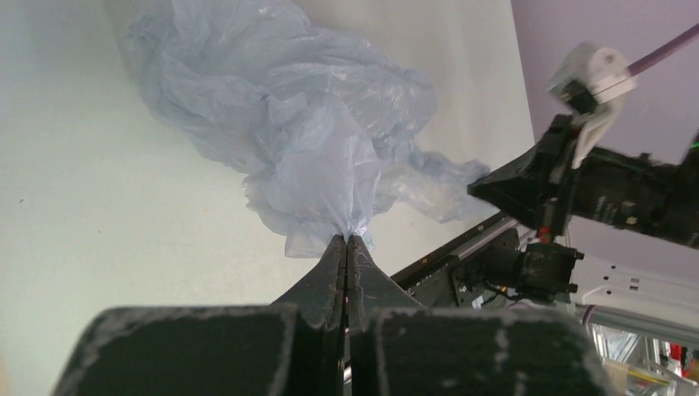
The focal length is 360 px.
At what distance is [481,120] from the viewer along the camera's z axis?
0.620 meters

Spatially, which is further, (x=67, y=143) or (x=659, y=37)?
(x=659, y=37)

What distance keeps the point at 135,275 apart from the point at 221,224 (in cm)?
8.7

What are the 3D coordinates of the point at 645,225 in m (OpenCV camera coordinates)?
(0.233, 0.021, 0.278)

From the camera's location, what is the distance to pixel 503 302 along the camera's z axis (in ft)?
2.108

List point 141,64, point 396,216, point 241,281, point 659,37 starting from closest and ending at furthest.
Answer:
1. point 141,64
2. point 241,281
3. point 396,216
4. point 659,37

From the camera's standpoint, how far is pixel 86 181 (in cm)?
29.7

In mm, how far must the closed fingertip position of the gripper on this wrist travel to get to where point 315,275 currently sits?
51

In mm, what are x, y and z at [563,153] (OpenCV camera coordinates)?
(169, -36, 281)

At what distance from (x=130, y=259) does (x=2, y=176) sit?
0.357 feet

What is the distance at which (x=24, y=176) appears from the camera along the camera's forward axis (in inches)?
10.80

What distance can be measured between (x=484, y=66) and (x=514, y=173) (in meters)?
0.377

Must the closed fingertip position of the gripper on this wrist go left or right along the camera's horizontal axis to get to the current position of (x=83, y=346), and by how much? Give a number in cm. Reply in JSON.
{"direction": "left", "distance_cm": 2.3}

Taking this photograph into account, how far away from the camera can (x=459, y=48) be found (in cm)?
58.7

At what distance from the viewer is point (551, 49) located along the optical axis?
2.339ft

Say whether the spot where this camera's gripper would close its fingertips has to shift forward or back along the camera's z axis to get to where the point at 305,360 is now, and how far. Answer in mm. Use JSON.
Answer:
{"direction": "back", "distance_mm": 106}

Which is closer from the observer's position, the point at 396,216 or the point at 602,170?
the point at 602,170

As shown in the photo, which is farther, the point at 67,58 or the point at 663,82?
the point at 663,82

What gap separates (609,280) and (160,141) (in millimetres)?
561

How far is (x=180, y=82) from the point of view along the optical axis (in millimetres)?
320

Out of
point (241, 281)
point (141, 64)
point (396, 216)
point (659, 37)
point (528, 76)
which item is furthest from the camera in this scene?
point (528, 76)

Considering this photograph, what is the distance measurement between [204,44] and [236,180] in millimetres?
131

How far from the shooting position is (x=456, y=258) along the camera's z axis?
0.574m

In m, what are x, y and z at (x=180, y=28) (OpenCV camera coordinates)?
(-0.156, -0.155, 0.319)

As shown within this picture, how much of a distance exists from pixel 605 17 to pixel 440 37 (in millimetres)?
330

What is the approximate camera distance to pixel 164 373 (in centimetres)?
3.0

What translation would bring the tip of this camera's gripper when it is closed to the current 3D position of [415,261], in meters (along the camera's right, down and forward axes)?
(0.098, 0.075, 0.378)
